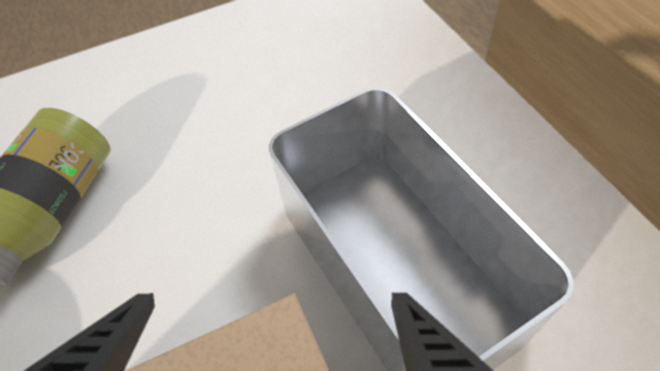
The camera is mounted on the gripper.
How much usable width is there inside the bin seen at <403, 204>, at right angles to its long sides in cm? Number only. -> 6.4
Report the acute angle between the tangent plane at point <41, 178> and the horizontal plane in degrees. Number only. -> 45
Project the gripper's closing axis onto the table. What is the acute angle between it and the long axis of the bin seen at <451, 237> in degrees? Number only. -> 60
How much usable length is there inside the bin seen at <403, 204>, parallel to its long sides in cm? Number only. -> 12.5
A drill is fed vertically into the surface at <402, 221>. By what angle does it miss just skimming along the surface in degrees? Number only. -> 90
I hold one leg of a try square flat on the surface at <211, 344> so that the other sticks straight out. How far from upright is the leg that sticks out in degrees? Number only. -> 0
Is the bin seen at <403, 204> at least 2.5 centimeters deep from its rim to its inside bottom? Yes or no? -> yes
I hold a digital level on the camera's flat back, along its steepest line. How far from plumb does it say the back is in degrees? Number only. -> 55
